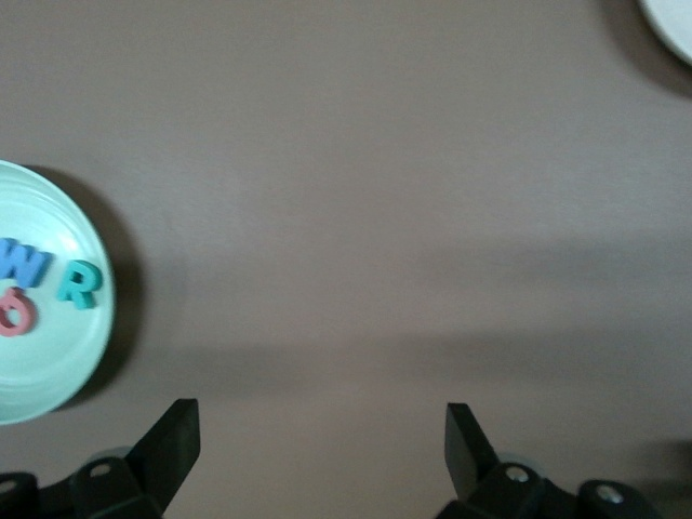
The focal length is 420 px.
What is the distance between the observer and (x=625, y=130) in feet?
0.991

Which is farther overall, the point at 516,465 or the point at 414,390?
the point at 414,390

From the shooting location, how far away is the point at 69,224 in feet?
1.034

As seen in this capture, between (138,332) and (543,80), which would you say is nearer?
(543,80)

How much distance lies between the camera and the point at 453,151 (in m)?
0.309

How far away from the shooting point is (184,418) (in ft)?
0.455

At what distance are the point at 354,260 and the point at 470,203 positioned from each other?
3.79 inches

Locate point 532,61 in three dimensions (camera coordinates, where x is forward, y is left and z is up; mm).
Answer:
(302, -133, 147)

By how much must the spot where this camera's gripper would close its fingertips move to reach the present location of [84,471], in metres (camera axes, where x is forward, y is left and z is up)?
(-0.057, 0.058, 0.008)

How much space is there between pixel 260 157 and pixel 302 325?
0.132m

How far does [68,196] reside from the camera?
32.4 cm

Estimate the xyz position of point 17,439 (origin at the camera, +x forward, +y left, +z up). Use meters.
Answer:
(0.341, 0.271, -0.144)

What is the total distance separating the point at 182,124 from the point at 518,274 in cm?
27.8

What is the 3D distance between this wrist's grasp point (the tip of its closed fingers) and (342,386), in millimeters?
164

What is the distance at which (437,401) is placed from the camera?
32.3 centimetres

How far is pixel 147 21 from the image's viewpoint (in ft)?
1.025

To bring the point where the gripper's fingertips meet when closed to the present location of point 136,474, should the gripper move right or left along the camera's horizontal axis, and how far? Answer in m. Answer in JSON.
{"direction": "left", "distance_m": 0.048}

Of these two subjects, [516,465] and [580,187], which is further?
[580,187]

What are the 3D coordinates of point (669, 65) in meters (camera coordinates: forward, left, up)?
(0.298, -0.229, 0.142)

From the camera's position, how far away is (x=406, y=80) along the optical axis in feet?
1.006

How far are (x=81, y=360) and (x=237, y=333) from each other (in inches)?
4.69

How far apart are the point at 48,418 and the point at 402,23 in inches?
16.39

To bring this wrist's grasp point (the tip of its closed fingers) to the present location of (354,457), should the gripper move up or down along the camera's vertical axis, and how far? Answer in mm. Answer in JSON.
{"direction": "down", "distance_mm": 91}

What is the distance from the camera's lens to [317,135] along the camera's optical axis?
0.313 metres

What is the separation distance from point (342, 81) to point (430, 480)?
314 mm
